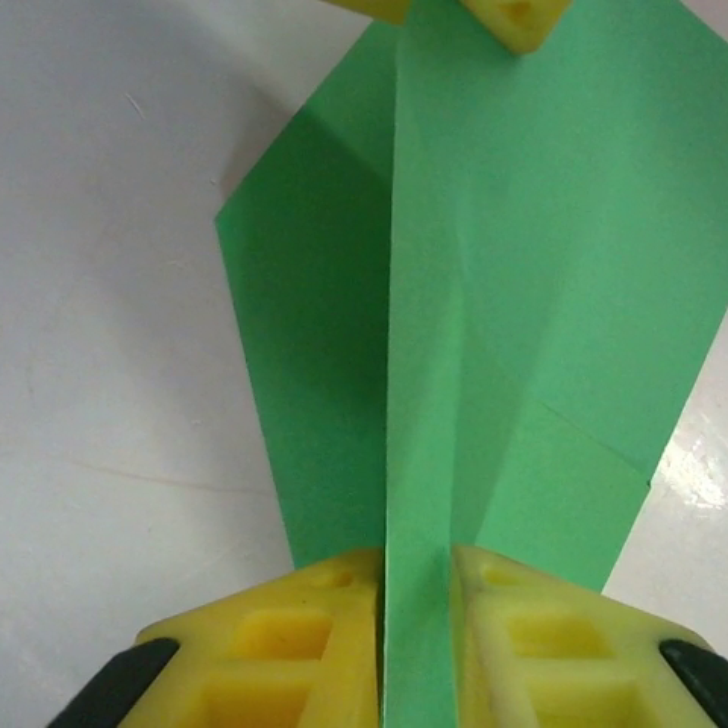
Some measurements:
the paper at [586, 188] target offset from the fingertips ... Right by 3.5 cm; up by 4.9 cm; forward by 6.0 cm
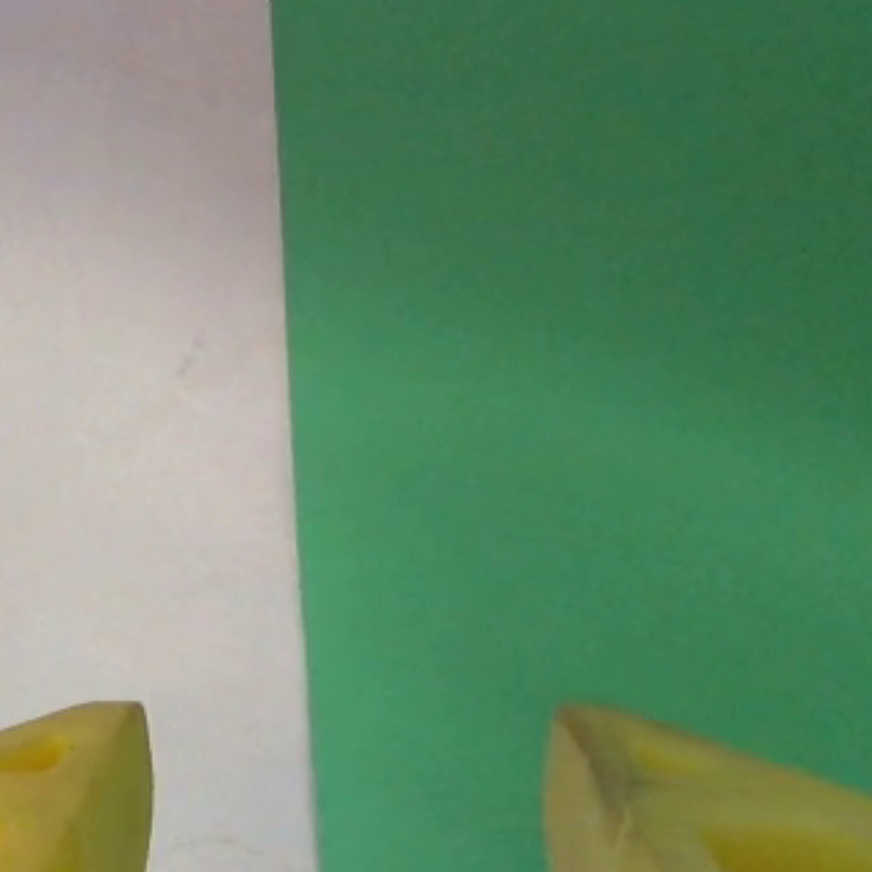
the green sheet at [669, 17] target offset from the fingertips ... Right by 3.9 cm; up by 5.3 cm; forward by 6.7 cm
